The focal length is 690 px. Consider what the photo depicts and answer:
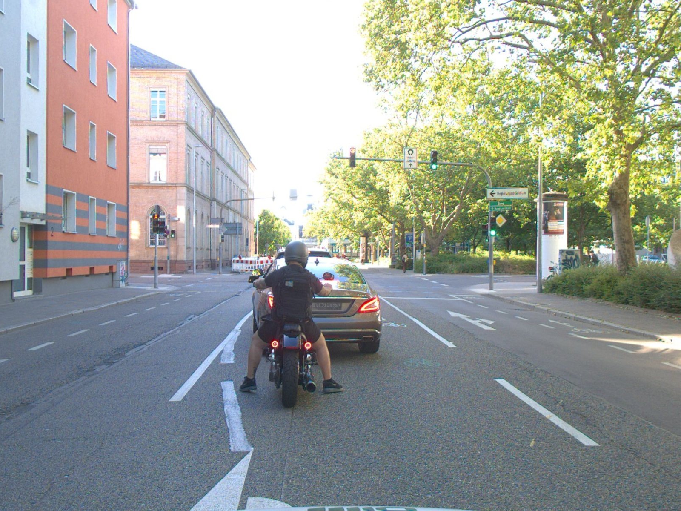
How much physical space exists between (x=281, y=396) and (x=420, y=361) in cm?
371

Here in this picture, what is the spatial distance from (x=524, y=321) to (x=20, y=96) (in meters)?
15.1

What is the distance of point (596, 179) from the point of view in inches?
874

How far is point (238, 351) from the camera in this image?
10746 millimetres

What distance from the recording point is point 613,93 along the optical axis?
1821 centimetres

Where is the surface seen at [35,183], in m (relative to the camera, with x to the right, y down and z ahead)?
(-9.28, -2.08, 20.68)

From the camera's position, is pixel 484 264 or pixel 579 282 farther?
pixel 484 264

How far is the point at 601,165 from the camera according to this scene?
72.9 feet

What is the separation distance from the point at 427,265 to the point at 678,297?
38.8 metres

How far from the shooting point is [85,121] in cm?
2512

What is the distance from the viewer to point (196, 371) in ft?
29.9

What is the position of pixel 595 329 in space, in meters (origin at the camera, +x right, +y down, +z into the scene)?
(5.59, 1.54, 15.19)

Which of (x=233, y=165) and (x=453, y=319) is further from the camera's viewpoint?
(x=233, y=165)

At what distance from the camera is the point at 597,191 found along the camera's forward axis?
21.4m

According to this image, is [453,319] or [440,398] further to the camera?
[453,319]

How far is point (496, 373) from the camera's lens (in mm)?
8979

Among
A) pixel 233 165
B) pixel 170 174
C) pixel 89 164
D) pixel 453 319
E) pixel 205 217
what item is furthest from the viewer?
pixel 233 165

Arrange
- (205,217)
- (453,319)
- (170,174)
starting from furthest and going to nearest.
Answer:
(205,217), (170,174), (453,319)

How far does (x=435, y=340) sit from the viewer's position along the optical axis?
12261mm

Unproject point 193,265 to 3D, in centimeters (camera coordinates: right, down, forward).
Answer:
(-1093, 69, 5072)

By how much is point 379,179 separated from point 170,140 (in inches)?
773

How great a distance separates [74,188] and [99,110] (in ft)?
13.9

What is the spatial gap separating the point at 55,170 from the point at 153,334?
36.7 ft
